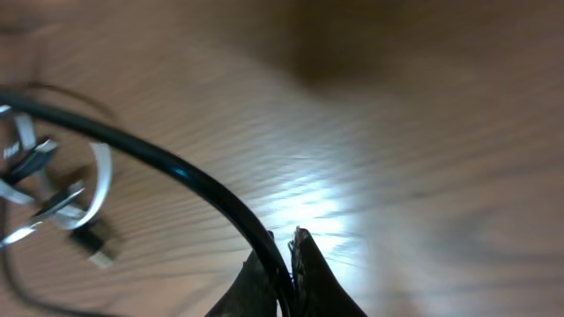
**how far away is the surface at [496, 261] from the camera in this shot
Use cm.**
16.8

**From this vantage point, how far off is the surface at [540, 205] in cm?**
15.3

**I need to know if the surface at [450, 239] is closer than 7 cm to the camera. (Y/N)**
N

**Is the surface at [288, 91] nearer to the camera than the surface at [76, 293], or the other way round?**
surface at [288, 91]

